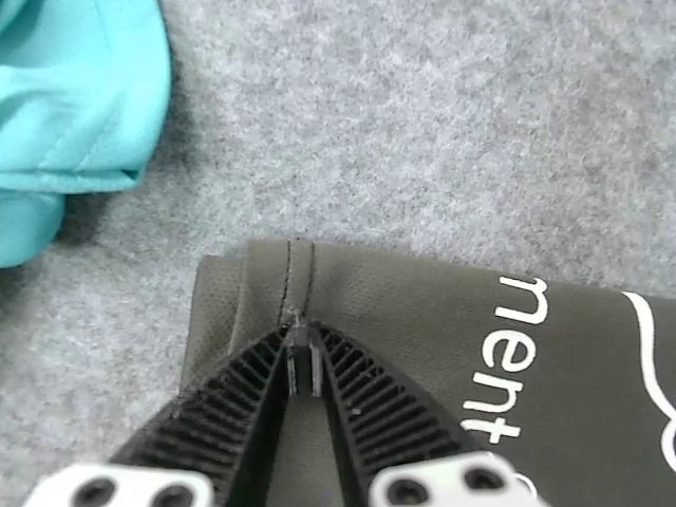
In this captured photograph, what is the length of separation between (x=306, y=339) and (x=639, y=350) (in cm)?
8.9

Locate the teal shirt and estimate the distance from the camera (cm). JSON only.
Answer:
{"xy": [74, 95], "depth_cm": 10.4}

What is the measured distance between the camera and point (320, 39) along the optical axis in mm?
133

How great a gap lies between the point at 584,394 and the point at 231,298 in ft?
0.316

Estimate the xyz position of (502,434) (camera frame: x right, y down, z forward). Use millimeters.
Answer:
(47, 49, 129)

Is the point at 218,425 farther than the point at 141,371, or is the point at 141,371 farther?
the point at 141,371

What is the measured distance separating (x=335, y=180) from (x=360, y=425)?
7.0 centimetres

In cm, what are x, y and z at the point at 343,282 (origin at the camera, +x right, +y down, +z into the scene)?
(0.4, 0.9, 12.4)

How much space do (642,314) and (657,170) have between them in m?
0.043

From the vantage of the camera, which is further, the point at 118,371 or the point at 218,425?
the point at 118,371

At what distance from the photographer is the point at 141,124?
0.353 feet

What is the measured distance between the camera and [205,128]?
132mm

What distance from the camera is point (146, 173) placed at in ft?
0.429

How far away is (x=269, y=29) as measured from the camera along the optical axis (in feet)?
0.434

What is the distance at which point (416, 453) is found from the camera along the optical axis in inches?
3.15

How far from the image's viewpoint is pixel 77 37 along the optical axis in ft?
0.404

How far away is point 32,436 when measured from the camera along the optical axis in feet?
0.428
